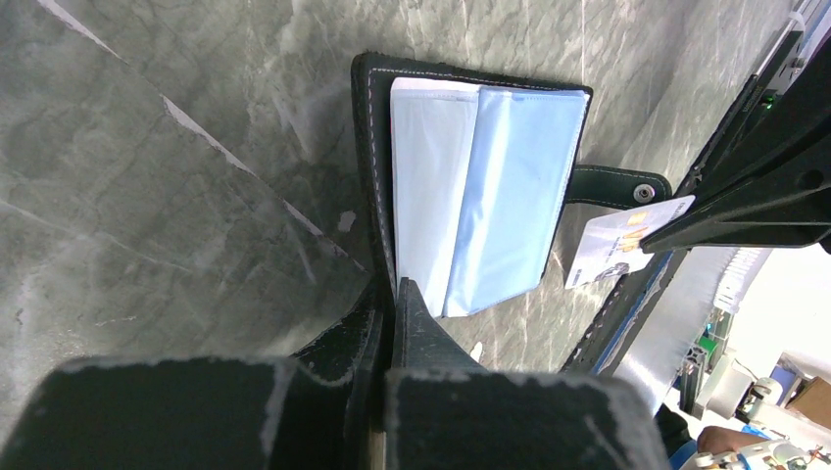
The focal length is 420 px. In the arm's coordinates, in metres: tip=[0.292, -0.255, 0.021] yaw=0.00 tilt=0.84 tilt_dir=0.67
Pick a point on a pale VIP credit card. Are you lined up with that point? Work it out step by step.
Pale VIP credit card: pixel (610, 257)
Going straight down, the gripper lands at: (377, 274)
Offset right in the image ≈ 0.151 m
Offset up in the image ≈ -0.032 m (as if seen from straight overhead; perspective puts the point's pixel above the landing spot)
Image right, in the arm's axes = (cos(yaw), sin(yaw)) = (cos(0.00), sin(0.00)) = (1.000, 0.000)
Image up, in the arm's axes = (-sin(yaw), cos(yaw)) = (0.000, 1.000)
Move = offset right × image right + offset up × image up = 0.151 × (1.000, 0.000) + (-0.032) × (0.000, 1.000) = (0.151, -0.032) m
New position = tip + move = (0.292, -0.255) + (0.151, -0.032) = (0.443, -0.287) m
Distance to move = √(0.151² + (-0.032)²) = 0.154 m
Lined up (within 0.02 m)? 0.154 ≥ 0.02, so no
